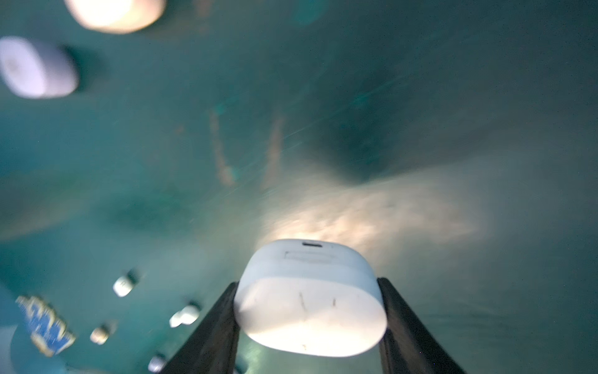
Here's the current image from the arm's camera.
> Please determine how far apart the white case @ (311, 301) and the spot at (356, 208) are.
0.078 metres
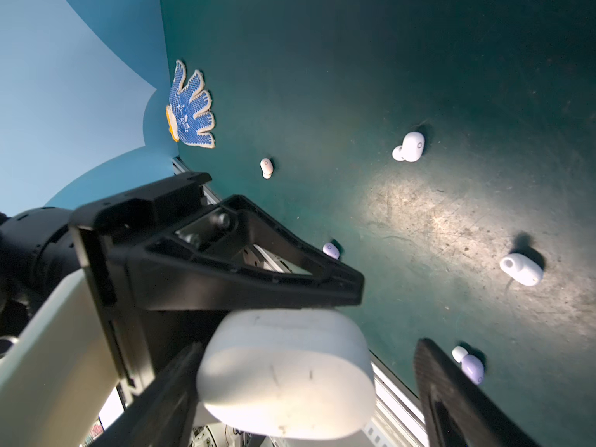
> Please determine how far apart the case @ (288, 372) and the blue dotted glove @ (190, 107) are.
0.526 metres
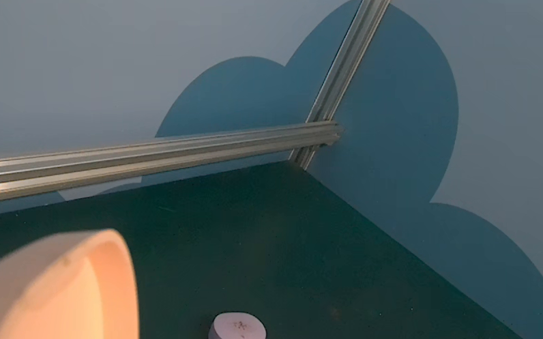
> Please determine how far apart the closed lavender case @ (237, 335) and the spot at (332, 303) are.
0.193 metres
